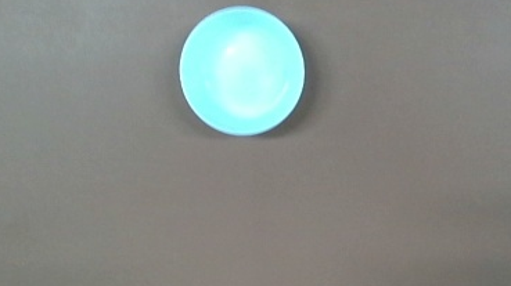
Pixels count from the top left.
To pick up the blue bowl, how wide is it across? A rough figure will do. Tell me briefly. -> The blue bowl measures 123 mm across.
i need the depth for the blue bowl
A rough figure will do. Tell me briefly. -> The blue bowl sits 547 mm from the camera.
